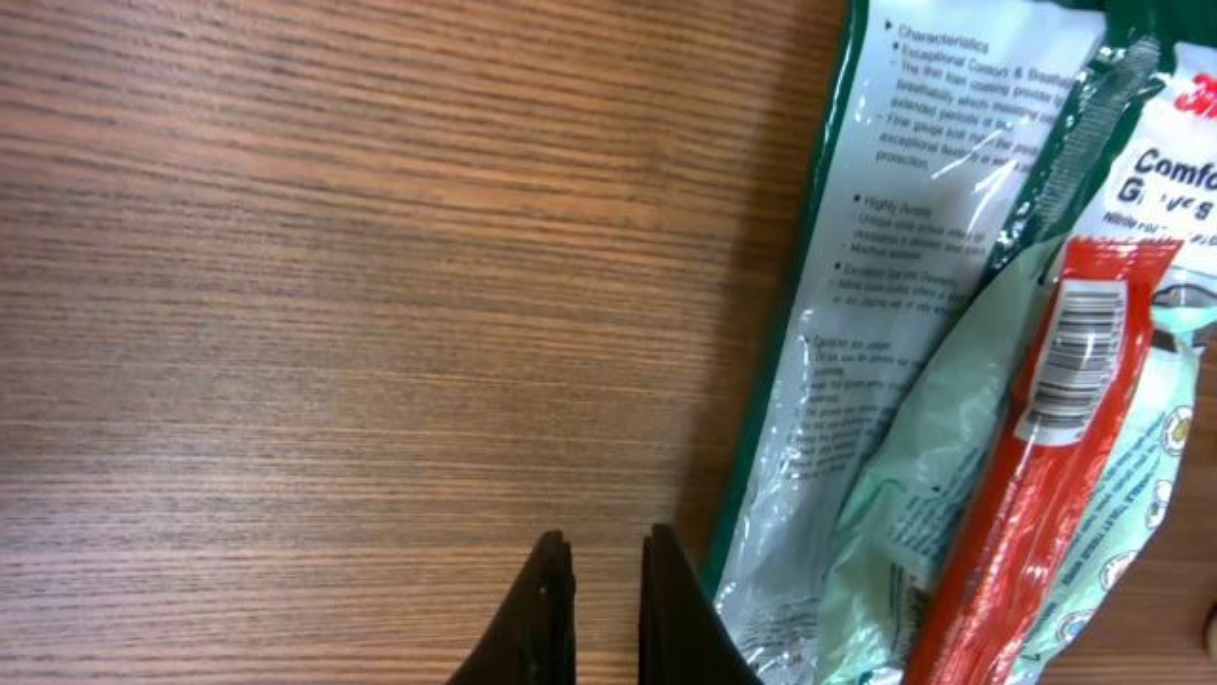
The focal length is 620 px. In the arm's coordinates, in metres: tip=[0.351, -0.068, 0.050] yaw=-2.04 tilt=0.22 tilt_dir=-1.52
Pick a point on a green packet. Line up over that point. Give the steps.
Green packet: at (1126, 168)
Spot straight below the gripper: (559, 393)
Gap right in the image ≈ 0.133 m
Gap up in the image ≈ 0.055 m
Image right, in the arm's axes = (cos(yaw), sin(yaw)) = (cos(-2.04), sin(-2.04)) = (-0.452, -0.892)
Image up, in the arm's axes = (-sin(yaw), cos(yaw)) = (0.892, -0.452)
Move = gap right · image right + gap up · image up = 0.133 · (-0.452, -0.892) + 0.055 · (0.892, -0.452) = (-0.011, -0.143) m
New position = tip + move = (0.351, -0.068) + (-0.011, -0.143) = (0.340, -0.211) m
Distance to move = √((-0.011)² + (-0.143)²) = 0.143 m
Lined up before moving (within 0.02 m)? 0.143 ≥ 0.02, so no
